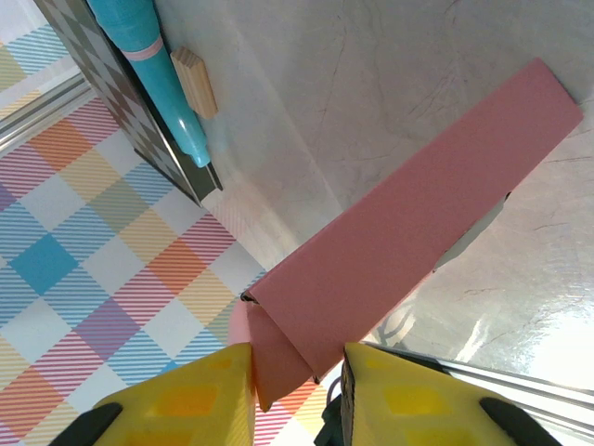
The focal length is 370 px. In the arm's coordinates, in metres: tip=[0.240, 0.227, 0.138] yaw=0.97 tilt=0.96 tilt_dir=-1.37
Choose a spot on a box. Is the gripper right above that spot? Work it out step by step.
Box: pixel (418, 214)
Where the gripper would land: (308, 351)
Error right in the image ≈ -0.003 m
Error up in the image ≈ 0.005 m
Image right, in the arm's axes = (cos(yaw), sin(yaw)) = (cos(0.97), sin(0.97)) = (0.565, 0.825)
Image up, in the arm's axes = (-sin(yaw), cos(yaw)) = (-0.825, 0.565)
Move = error right × image right + error up × image up = -0.003 × (0.565, 0.825) + 0.005 × (-0.825, 0.565) = (-0.006, 0.000) m
Goal = tip + move = (0.240, 0.227) + (-0.006, 0.000) = (0.234, 0.227) m
Length of the move = √((-0.006)² + 0.000²) = 0.006 m
Lined up (within 0.02 m)? 0.006 < 0.02, so yes
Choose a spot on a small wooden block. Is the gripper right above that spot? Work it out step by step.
Small wooden block: pixel (197, 83)
Where the gripper would land: (308, 351)
Error right in the image ≈ -0.233 m
Error up in the image ≈ -0.122 m (as if seen from straight overhead; perspective puts the point's pixel above the landing spot)
Image right, in the arm's axes = (cos(yaw), sin(yaw)) = (cos(0.97), sin(0.97)) = (0.565, 0.825)
Image up, in the arm's axes = (-sin(yaw), cos(yaw)) = (-0.825, 0.565)
Move = error right × image right + error up × image up = -0.233 × (0.565, 0.825) + (-0.122) × (-0.825, 0.565) = (-0.031, -0.261) m
Goal = tip + move = (0.240, 0.227) + (-0.031, -0.261) = (0.209, -0.034) m
Length of the move = √((-0.031)² + (-0.261)²) = 0.263 m
Lined up (within 0.02 m)? 0.263 ≥ 0.02, so no
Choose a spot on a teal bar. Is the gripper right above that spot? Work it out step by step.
Teal bar: pixel (153, 65)
Where the gripper would land: (308, 351)
Error right in the image ≈ -0.272 m
Error up in the image ≈ -0.116 m (as if seen from straight overhead; perspective puts the point's pixel above the landing spot)
Image right, in the arm's axes = (cos(yaw), sin(yaw)) = (cos(0.97), sin(0.97)) = (0.565, 0.825)
Image up, in the arm's axes = (-sin(yaw), cos(yaw)) = (-0.825, 0.565)
Move = error right × image right + error up × image up = -0.272 × (0.565, 0.825) + (-0.116) × (-0.825, 0.565) = (-0.058, -0.290) m
Goal = tip + move = (0.240, 0.227) + (-0.058, -0.290) = (0.182, -0.063) m
Length of the move = √((-0.058)² + (-0.290)²) = 0.296 m
Lined up (within 0.02 m)? 0.296 ≥ 0.02, so no
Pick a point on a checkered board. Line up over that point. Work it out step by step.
Checkered board: pixel (76, 23)
Where the gripper would land: (308, 351)
Error right in the image ≈ -0.373 m
Error up in the image ≈ -0.114 m (as if seen from straight overhead; perspective puts the point's pixel above the landing spot)
Image right, in the arm's axes = (cos(yaw), sin(yaw)) = (cos(0.97), sin(0.97)) = (0.565, 0.825)
Image up, in the arm's axes = (-sin(yaw), cos(yaw)) = (-0.825, 0.565)
Move = error right × image right + error up × image up = -0.373 × (0.565, 0.825) + (-0.114) × (-0.825, 0.565) = (-0.117, -0.372) m
Goal = tip + move = (0.240, 0.227) + (-0.117, -0.372) = (0.123, -0.145) m
Length of the move = √((-0.117)² + (-0.372)²) = 0.390 m
Lined up before moving (within 0.02 m)? 0.390 ≥ 0.02, so no
